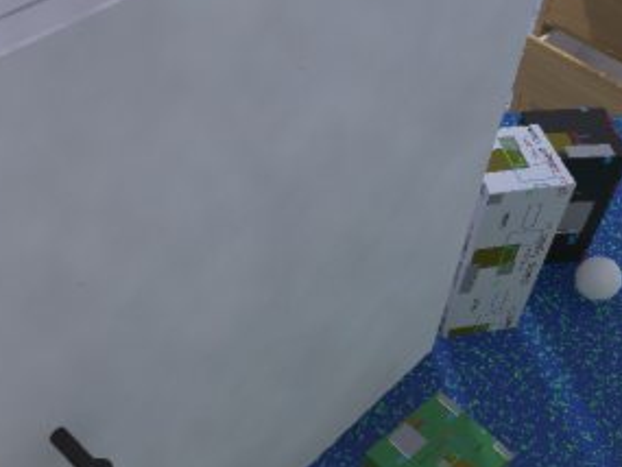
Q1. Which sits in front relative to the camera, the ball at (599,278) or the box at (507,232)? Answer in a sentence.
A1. Between the ball at (599,278) and the box at (507,232), the lens is nearest to the box.

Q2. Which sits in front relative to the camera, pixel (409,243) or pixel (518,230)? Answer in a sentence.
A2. Between pixel (409,243) and pixel (518,230), the lens is nearest to pixel (409,243).

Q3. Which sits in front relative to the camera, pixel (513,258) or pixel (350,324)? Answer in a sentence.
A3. Between pixel (513,258) and pixel (350,324), the lens is nearest to pixel (350,324).

